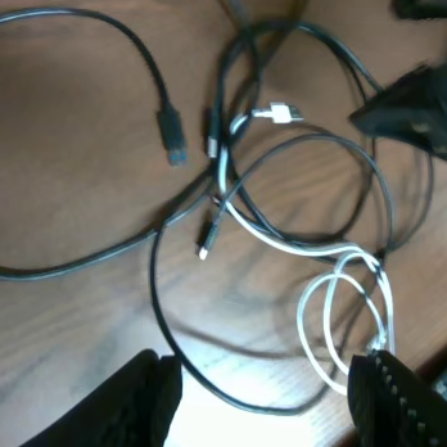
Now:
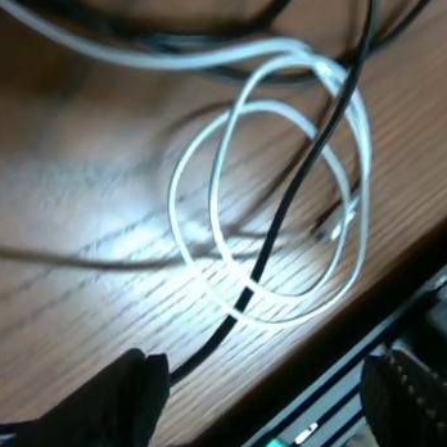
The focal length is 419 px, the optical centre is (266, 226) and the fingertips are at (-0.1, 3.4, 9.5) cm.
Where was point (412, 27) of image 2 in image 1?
[412, 239]
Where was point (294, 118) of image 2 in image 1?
[353, 283]
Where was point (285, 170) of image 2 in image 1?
[347, 311]
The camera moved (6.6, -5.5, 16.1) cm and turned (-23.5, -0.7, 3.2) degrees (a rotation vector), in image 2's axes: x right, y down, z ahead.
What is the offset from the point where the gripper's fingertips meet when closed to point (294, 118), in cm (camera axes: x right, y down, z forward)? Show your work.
In image 1: (353, 283)
Lens distortion: small
With the camera's turn undone = (353, 283) rotated by (23.5, 0.7, -3.2) degrees = (359, 102)
Shift in x = 359 − 294 = 65 px
Pixels from centre = 359 − 266 = 93 px
Depth = (focal length × move right − pixels from centre × move ahead) ÷ shift = (419 × 6.6 − 93 × 16.1) ÷ 65 = (2765.4 − 1497.3) ÷ 65 = 1268.1 ÷ 65 = 19.5 cm
Right of the camera = (x − centre x) × depth ÷ focal length = (294 − 266) × 19.5 ÷ 419 = 1.3 cm
Down from the camera = (y − centre y) × depth ÷ focal length = (118 − 226) × 19.5 ÷ 419 = -5.0 cm
Offset = (right, down, depth) − fingertips = (1.3, -5.0, 19.5) − (-0.1, 3.4, 9.5) = (1.4, -8.4, 10.0) cm
Would the fingertips close on that exact spot? no
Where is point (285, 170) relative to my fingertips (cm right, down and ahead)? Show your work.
In image 1: (347, 311)
Lens distortion: small
With the camera's turn undone = (347, 311) rotated by (23.5, 0.7, -3.2) degrees = (353, 132)
Shift in x = 353 − 285 = 68 px
Pixels from centre = 353 − 266 = 87 px
Depth = (focal length × move right − pixels from centre × move ahead) ÷ shift = (419 × 6.6 − 87 × 16.1) ÷ 68 = (2765.4 − 1400.7) ÷ 68 = 1364.7 ÷ 68 = 20.1 cm
Right of the camera = (x − centre x) × depth ÷ focal length = (285 − 266) × 20.1 ÷ 419 = 0.9 cm
Down from the camera = (y − centre y) × depth ÷ focal length = (170 − 226) × 20.1 ÷ 419 = -2.7 cm
Offset = (right, down, depth) − fingertips = (0.9, -2.7, 20.1) − (-0.1, 3.4, 9.5) = (1.0, -6.1, 10.6) cm
Would the fingertips close on that exact spot? no
